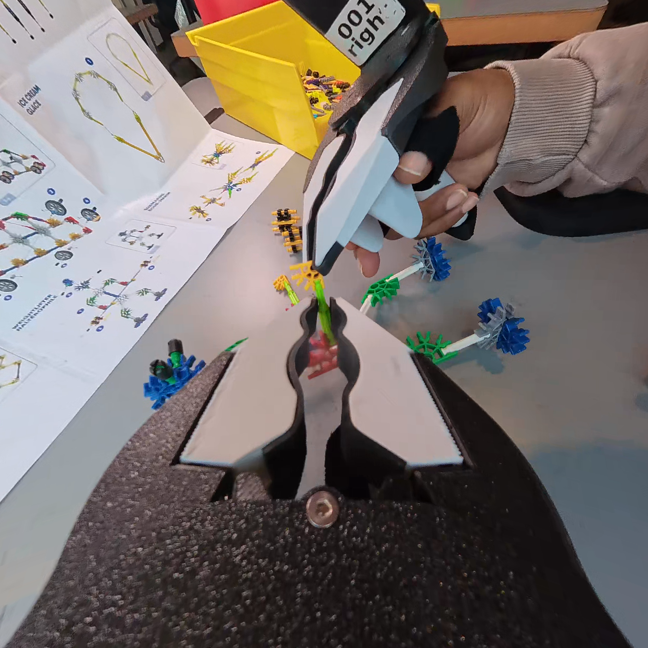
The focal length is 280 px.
<question>Distance from the spot at pixel [481, 270] to the spot at pixel [141, 638]? Use cm. Round it.</question>
<answer>27cm</answer>
<question>Measure the straight-line distance from the spot at pixel [235, 327] to the spot at pixel [126, 110]. Use cm. Round it.</question>
<answer>33cm</answer>
<question>Can you tell how far the spot at pixel [235, 327] is from the camera? Use cm. Round it.</question>
<answer>24cm</answer>
